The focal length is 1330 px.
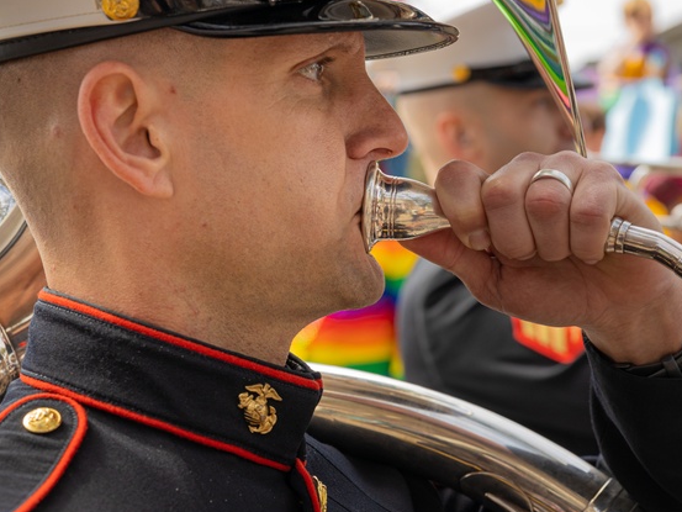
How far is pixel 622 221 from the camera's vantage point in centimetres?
154

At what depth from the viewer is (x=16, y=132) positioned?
1.48 meters

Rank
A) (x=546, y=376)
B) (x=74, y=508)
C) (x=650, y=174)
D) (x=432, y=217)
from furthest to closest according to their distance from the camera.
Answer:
(x=650, y=174)
(x=546, y=376)
(x=432, y=217)
(x=74, y=508)

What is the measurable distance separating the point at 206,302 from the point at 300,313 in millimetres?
105

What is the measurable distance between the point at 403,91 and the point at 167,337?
89.0 inches

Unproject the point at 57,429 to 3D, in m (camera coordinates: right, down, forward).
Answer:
(-0.30, 0.18, 1.39)

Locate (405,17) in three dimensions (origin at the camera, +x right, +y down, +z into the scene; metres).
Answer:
(0.07, -0.27, 1.48)

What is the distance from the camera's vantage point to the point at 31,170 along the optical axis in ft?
4.88

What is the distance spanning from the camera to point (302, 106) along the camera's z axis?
1455 millimetres

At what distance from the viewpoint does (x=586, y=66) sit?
30.9ft

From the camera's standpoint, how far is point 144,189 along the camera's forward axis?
56.1 inches

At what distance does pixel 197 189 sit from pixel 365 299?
0.76 ft

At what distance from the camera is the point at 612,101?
22.0ft

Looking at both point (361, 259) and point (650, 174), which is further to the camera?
point (650, 174)

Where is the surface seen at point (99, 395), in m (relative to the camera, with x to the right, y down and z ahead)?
(-0.26, 0.15, 1.43)

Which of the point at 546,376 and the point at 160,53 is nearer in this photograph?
the point at 160,53

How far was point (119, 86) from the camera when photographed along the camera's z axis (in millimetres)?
1417

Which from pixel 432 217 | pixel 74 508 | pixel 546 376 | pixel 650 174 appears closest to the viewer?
pixel 74 508

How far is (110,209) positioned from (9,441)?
0.27 metres

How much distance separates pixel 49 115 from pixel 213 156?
187 millimetres

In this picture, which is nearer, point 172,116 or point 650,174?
point 172,116

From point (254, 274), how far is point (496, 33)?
6.83 feet

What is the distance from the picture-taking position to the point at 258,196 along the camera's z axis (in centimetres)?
142
